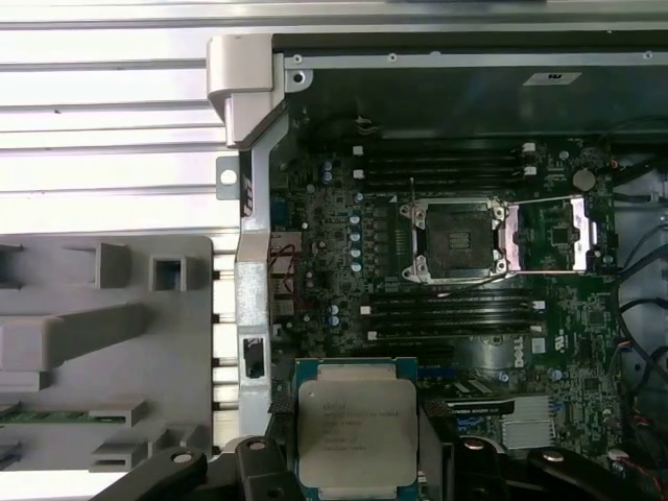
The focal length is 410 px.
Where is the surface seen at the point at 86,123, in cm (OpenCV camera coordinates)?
(-23.1, -12.3, 38.1)

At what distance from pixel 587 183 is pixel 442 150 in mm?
132

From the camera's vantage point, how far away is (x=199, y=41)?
1.260 ft

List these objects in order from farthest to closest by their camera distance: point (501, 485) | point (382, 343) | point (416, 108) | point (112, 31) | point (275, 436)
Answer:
point (112, 31) → point (382, 343) → point (416, 108) → point (275, 436) → point (501, 485)

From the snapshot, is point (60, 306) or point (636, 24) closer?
point (60, 306)

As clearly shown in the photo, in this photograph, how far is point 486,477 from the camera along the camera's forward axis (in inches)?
3.72

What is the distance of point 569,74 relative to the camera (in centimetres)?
25.4

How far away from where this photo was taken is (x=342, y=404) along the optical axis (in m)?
0.145

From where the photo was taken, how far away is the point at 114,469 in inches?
13.59

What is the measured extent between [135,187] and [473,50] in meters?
0.307

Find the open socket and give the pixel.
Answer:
(456, 241)

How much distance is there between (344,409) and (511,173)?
0.296 metres

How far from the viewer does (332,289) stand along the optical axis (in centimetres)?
36.2

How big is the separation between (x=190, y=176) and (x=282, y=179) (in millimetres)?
99

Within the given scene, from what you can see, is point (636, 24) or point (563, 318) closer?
point (563, 318)

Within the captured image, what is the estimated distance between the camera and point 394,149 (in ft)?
1.202

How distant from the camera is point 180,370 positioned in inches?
14.58

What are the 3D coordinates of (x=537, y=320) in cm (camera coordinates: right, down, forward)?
(17.4, 5.6, 35.2)
